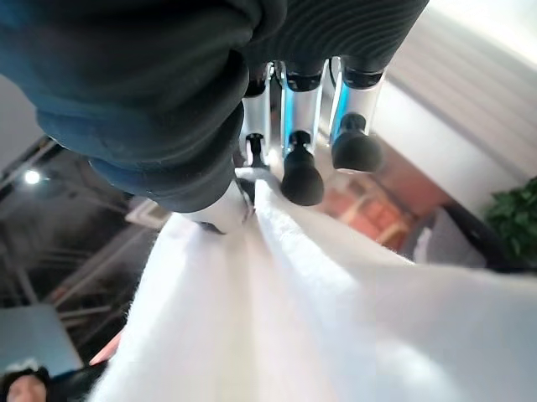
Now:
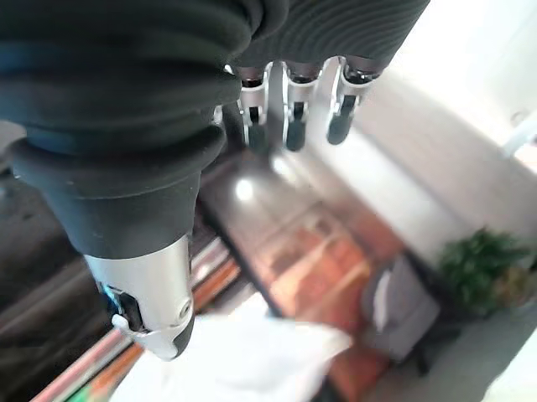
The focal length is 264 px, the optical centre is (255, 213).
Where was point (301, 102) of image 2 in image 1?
moved
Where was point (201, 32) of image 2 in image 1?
on the gripper
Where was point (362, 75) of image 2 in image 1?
on the gripper
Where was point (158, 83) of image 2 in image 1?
on the gripper
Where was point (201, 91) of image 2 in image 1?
on the gripper
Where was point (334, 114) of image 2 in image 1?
moved
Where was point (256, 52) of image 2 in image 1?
on the gripper
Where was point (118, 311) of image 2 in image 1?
moved
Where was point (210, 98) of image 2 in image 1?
on the gripper
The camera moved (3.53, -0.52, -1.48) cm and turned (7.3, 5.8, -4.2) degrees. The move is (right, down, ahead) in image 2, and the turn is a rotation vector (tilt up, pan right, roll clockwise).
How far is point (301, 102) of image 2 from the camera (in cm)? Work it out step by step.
Match in image 1: it moved, so can't triangulate
Depth ≈ 17.0 cm
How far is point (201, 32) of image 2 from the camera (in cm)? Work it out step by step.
Match in image 1: it moves with the camera, so can't triangulate
Depth ≈ 5.2 cm
